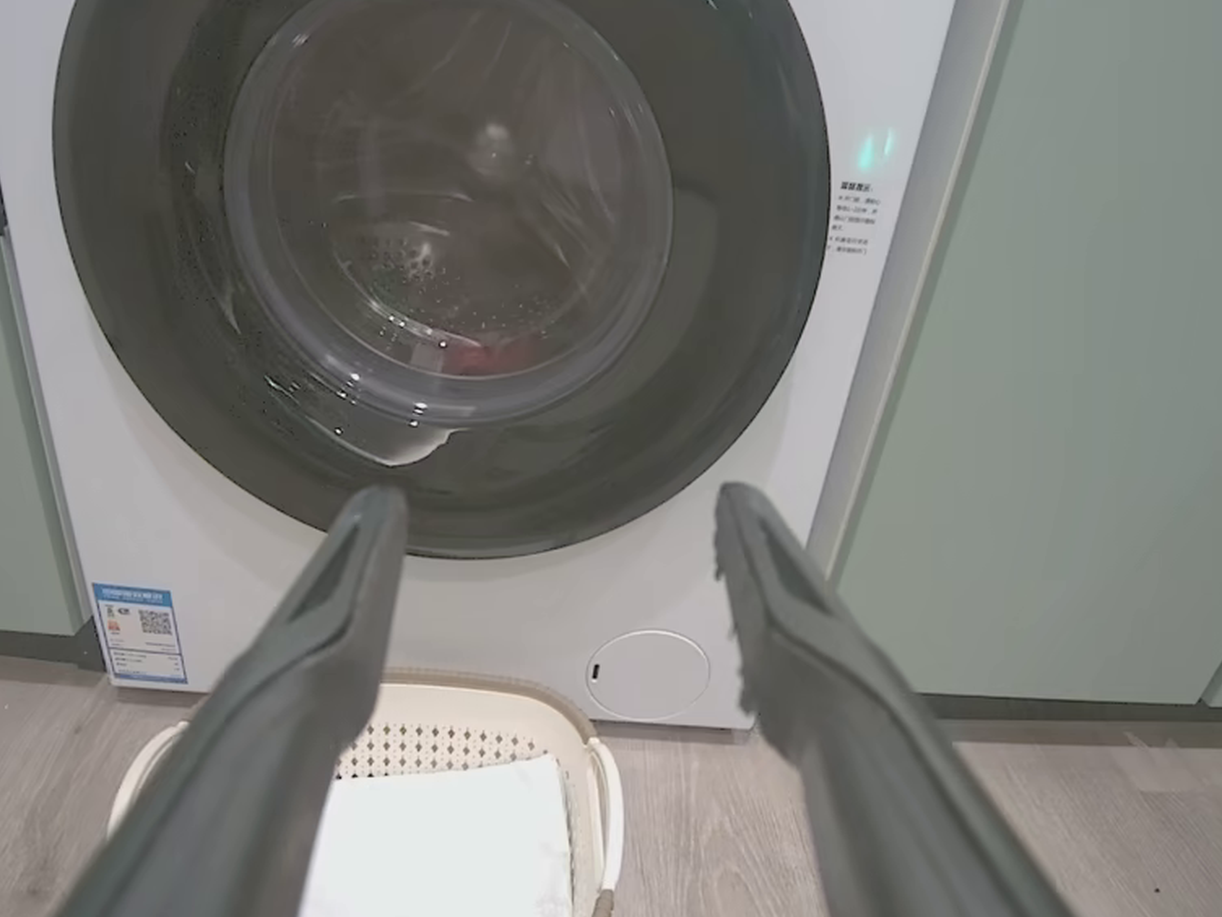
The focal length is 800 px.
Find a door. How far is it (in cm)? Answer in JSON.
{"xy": [753, 228], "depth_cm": 51.7}
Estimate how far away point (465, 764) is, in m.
0.647
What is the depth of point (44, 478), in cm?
63.8
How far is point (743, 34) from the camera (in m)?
0.470
